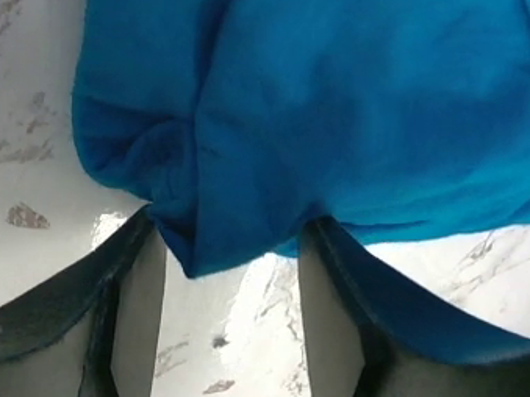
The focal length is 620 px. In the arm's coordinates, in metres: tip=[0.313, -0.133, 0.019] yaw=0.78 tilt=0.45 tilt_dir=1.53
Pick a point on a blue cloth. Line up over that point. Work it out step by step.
Blue cloth: at (405, 2)
Where the gripper would land: (228, 218)
Error right in the picture ~ 0.046 m
Error up in the picture ~ 0.046 m
Picture right, in the arm's axes = (cos(yaw), sin(yaw)) = (cos(0.78), sin(0.78)) = (0.711, 0.703)
Picture up, in the arm's axes = (-sin(yaw), cos(yaw)) = (-0.703, 0.711)
Move = error right * picture right + error up * picture up = 0.046 * (0.711, 0.703) + 0.046 * (-0.703, 0.711) = (0.000, 0.065) m
New position = tip + move = (0.313, -0.133) + (0.000, 0.065) = (0.313, -0.068) m
Distance to move = sqrt(0.000**2 + 0.065**2) = 0.065 m
Lined up to begin with (within 0.02 m)? 0.065 >= 0.02, so no
